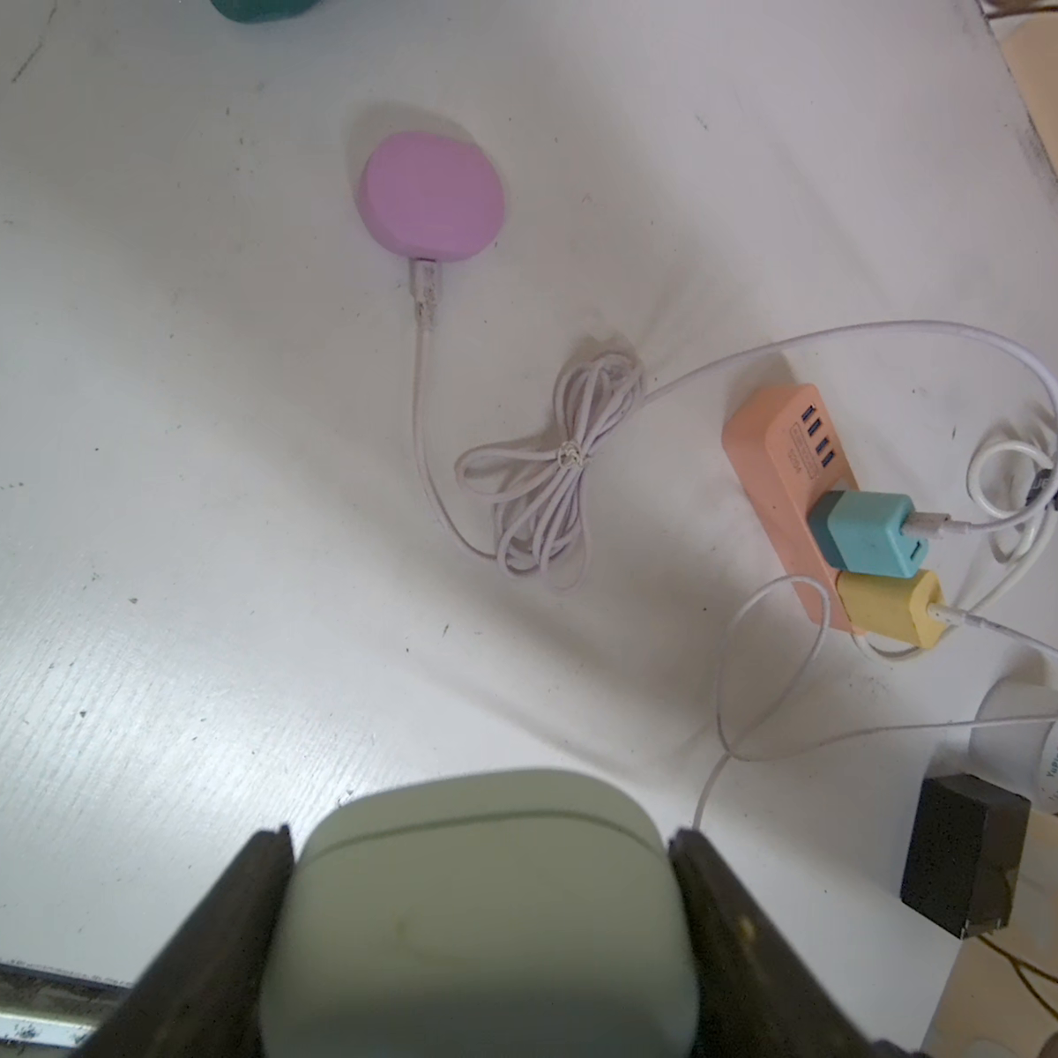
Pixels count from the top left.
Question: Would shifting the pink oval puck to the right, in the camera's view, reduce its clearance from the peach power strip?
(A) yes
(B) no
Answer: A

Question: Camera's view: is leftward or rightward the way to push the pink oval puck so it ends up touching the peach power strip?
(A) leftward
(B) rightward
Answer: B

